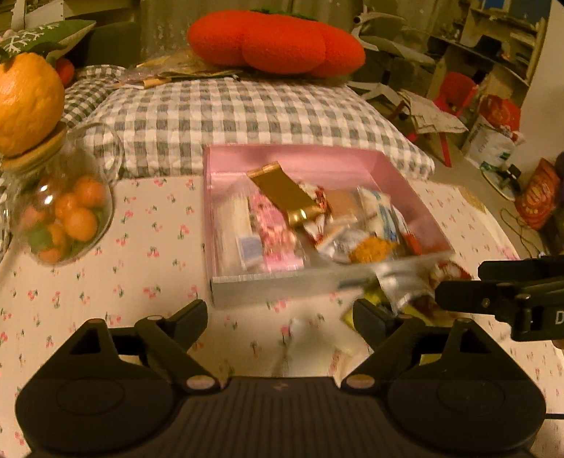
Input: If you measured straight from the point at column 111, row 318 to the point at column 287, row 410 with a ruler, what would you get in inches?
Output: 8.5
Input: Figure out whether the point at column 287, row 410 or the point at column 424, row 278 is nearer the camera.
Output: point at column 287, row 410
Input: How far is the point at column 188, row 387 from where the picture was taken in inches?
Output: 2.2
Input: How far away from the viewer does the point at column 397, row 84 sit in inches?
Output: 68.2
Input: Check whether the distance from the camera to the point at column 305, row 139 is below 9.1 inches. Write 1 for yes and 0 for no.
Output: 0
